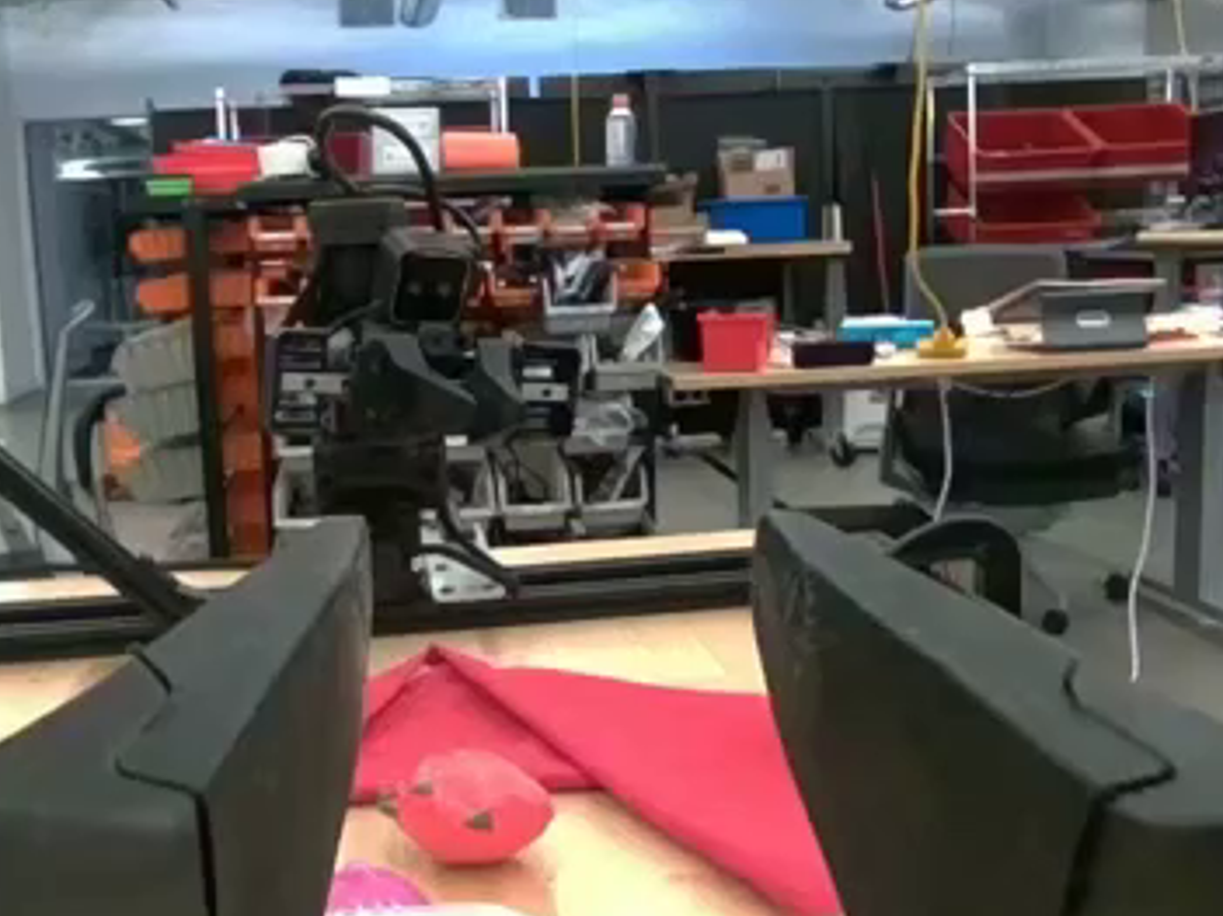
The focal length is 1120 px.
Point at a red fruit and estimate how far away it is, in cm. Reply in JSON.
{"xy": [472, 809], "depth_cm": 47.2}
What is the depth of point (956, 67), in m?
5.261
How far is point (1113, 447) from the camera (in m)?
3.146
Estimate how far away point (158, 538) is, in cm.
302.9
